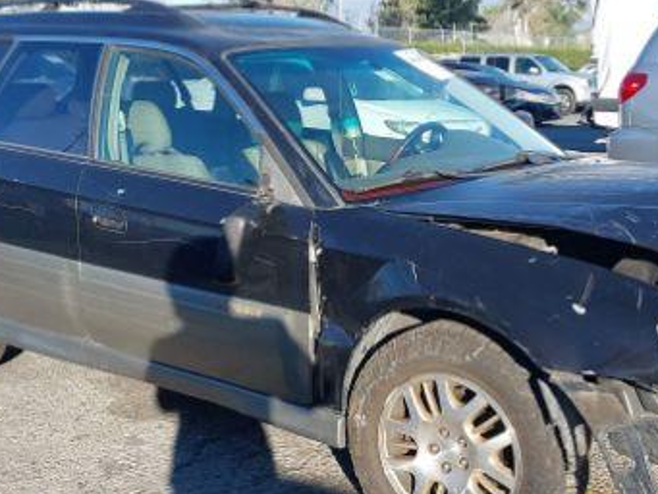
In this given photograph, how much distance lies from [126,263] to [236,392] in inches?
28.0

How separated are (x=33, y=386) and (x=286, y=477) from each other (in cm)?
179

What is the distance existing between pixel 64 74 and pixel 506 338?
254cm

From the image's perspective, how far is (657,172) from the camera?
3.95 metres

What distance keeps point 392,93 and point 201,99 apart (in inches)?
33.8

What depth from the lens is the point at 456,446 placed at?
3344mm

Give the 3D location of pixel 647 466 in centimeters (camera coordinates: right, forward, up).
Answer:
(94, 301, -64)

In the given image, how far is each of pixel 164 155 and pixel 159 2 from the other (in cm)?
85

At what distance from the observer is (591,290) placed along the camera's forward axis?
3024 millimetres

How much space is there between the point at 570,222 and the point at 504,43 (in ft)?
150

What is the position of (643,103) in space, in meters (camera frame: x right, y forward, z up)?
(2.48, 8.21, 1.13)

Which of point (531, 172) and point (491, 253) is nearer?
point (491, 253)

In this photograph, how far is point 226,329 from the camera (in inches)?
154

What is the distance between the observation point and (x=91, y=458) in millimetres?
4356

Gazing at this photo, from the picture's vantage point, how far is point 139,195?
4.14 m

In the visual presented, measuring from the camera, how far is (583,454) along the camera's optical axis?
124 inches

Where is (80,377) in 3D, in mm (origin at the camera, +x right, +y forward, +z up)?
(-1284, 5429, -675)

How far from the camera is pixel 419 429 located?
3423 millimetres

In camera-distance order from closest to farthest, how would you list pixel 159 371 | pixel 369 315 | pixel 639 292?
pixel 639 292 → pixel 369 315 → pixel 159 371

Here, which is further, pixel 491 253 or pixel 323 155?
pixel 323 155

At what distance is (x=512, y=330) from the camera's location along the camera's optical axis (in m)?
3.12

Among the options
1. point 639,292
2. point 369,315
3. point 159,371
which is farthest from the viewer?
point 159,371

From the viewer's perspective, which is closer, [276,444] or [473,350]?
[473,350]
